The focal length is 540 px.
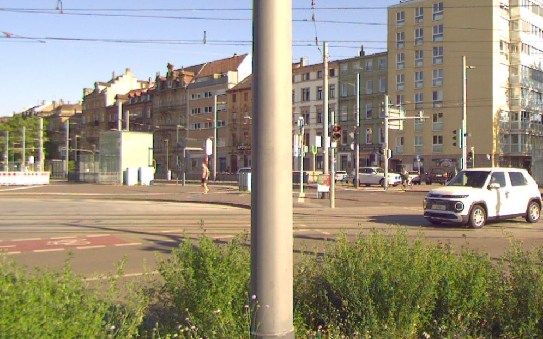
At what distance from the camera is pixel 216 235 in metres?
5.16

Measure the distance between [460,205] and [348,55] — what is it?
64977 millimetres

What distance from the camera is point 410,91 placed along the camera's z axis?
68.2 meters

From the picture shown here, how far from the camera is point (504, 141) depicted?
62661 millimetres

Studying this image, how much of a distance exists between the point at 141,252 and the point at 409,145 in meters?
62.3

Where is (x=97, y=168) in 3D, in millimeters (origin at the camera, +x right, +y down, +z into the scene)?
(-15884, -163, 53233)

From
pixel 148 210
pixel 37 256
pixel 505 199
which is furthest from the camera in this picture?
pixel 148 210

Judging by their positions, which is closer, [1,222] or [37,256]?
[37,256]

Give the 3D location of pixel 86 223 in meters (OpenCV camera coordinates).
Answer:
(-4.60, 1.31, 14.57)

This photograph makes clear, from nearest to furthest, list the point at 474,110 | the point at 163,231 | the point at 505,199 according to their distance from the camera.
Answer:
1. the point at 163,231
2. the point at 505,199
3. the point at 474,110

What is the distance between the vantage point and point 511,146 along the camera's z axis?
62266 mm

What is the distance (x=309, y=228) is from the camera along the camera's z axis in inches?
507

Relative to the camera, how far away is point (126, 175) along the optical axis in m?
44.9

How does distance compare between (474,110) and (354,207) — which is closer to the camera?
(354,207)

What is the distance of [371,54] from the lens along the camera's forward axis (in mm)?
73449

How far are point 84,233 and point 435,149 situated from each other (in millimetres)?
58464

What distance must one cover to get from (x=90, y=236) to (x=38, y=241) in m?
0.93

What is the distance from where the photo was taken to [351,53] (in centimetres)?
7553

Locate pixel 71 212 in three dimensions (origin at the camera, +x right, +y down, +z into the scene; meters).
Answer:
(-6.13, 1.27, 17.93)

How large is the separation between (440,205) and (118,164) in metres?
35.3

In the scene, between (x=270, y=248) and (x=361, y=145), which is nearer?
(x=270, y=248)

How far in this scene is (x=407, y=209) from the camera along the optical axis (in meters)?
17.9

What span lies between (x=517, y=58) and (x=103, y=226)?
60.2 metres
